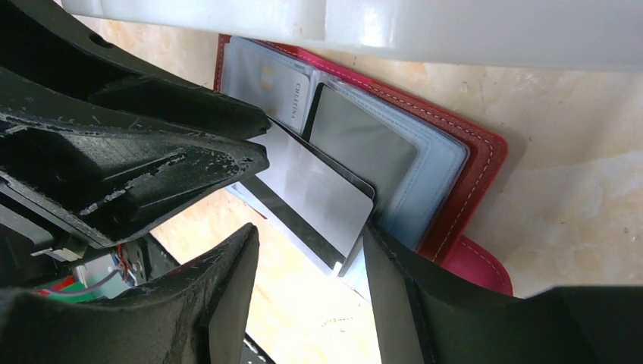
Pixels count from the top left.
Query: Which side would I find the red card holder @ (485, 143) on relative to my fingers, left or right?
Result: Right.
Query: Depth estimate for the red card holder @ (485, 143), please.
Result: 0.109 meters.
